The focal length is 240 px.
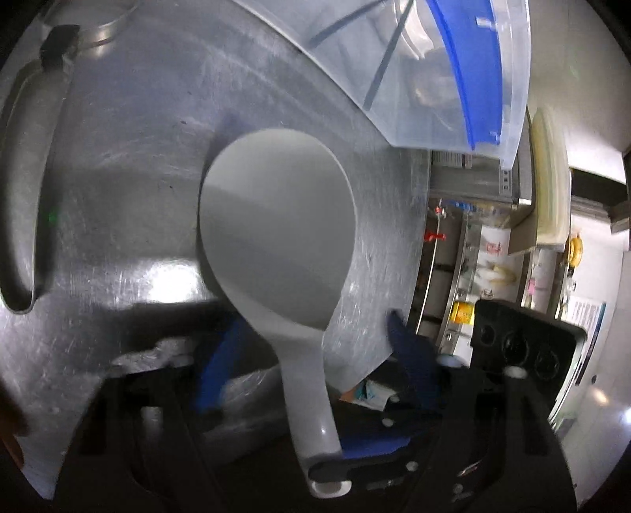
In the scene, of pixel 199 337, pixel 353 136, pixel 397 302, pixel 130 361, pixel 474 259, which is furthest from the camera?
pixel 474 259

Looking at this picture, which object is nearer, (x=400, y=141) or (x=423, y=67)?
(x=423, y=67)

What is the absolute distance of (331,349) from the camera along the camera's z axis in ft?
0.748

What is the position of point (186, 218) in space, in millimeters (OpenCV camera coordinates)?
(-59, -18, 101)

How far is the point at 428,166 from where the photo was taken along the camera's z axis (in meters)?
0.422

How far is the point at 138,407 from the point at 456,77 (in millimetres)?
244

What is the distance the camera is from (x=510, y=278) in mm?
2100

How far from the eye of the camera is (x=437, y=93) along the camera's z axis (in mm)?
139

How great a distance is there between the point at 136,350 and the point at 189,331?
31 mm

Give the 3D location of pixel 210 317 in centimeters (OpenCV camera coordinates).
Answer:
(-5.6, 3.2, 11.9)

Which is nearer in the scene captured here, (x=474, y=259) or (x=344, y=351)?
(x=344, y=351)

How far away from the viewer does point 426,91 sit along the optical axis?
143mm

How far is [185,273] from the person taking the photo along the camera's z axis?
10.5 cm

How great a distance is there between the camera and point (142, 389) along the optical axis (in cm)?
6.1

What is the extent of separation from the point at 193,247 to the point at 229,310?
0.140 feet

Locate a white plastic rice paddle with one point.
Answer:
(276,221)

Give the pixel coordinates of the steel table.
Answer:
(130, 166)

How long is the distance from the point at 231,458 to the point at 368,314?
22.1 cm

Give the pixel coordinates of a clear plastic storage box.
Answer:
(426, 71)

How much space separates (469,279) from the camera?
7.685 feet
